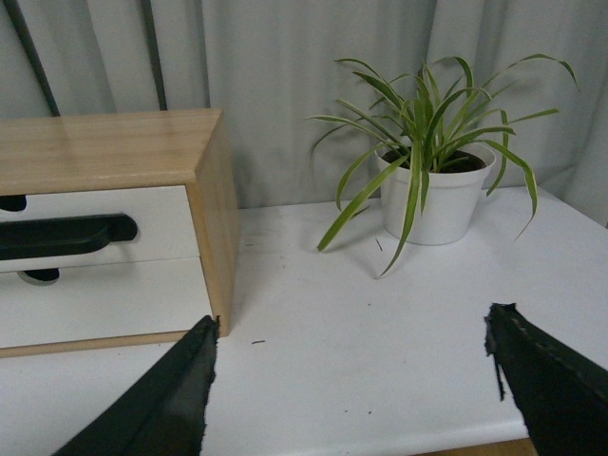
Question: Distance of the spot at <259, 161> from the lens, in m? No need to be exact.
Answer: 0.70 meters.

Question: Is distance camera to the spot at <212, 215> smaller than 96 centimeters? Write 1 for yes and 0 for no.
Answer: 1

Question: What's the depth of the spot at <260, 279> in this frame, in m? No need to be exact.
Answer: 0.56 meters.

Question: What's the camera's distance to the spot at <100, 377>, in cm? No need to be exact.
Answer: 41 centimeters.

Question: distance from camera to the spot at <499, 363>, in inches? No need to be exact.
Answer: 4 inches.

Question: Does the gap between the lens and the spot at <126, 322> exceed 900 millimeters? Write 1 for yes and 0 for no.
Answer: 0

